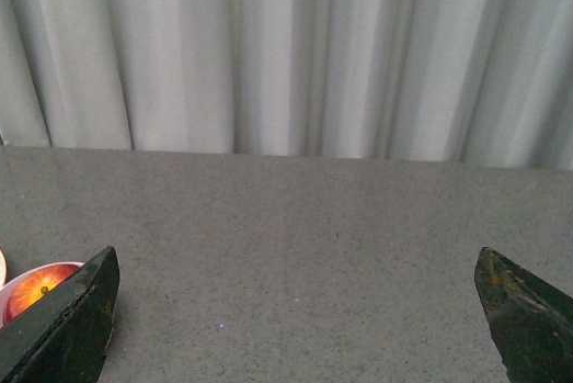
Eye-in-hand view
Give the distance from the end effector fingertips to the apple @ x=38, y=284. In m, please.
about 0.362 metres
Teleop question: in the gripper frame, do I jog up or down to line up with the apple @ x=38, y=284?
down
